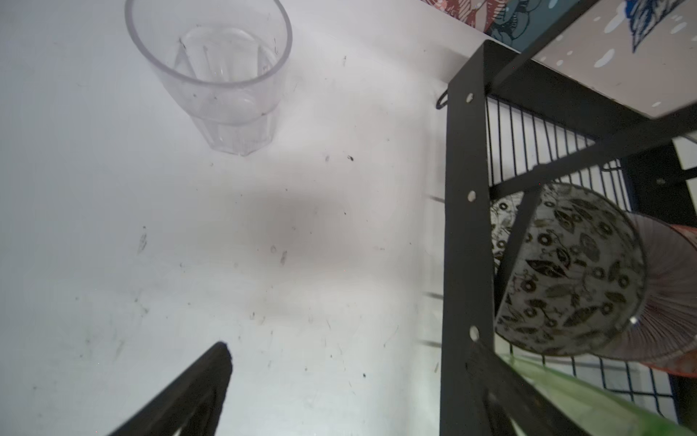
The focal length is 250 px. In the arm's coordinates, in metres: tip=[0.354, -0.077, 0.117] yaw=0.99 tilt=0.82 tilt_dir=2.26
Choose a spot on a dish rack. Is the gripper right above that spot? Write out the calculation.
Dish rack: at (536, 130)
Where the gripper would land: (303, 325)
Gap right in the image ≈ 0.277 m
Gap up in the image ≈ 0.201 m
Image right, in the arm's axes = (cos(yaw), sin(yaw)) = (cos(0.99), sin(0.99)) = (0.549, 0.836)
Image up, in the arm's axes = (-sin(yaw), cos(yaw)) = (-0.836, 0.549)
Move = gap right × image right + gap up × image up = 0.277 × (0.549, 0.836) + 0.201 × (-0.836, 0.549) = (-0.016, 0.342) m
Goal = tip + move = (0.354, -0.077) + (-0.016, 0.342) = (0.338, 0.265) m
Length of the move = √((-0.016)² + 0.342²) = 0.342 m
Lined up (within 0.02 m)? 0.342 ≥ 0.02, so no
